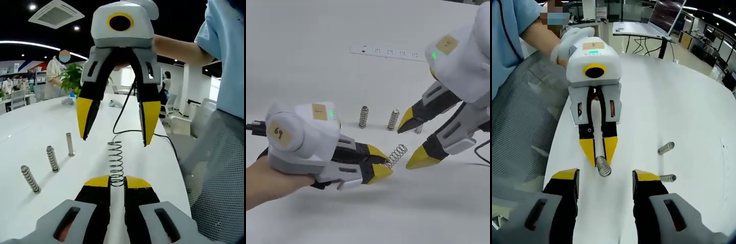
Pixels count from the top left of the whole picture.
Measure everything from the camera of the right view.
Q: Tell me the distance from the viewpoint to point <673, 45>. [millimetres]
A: 2758 mm
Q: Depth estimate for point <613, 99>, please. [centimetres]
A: 16.2 cm
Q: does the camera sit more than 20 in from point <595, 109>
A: No
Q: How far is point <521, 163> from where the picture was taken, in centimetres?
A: 16.9 cm
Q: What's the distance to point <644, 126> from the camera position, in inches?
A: 10.5 in
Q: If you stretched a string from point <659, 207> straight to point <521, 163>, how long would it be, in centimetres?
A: 27.8 cm
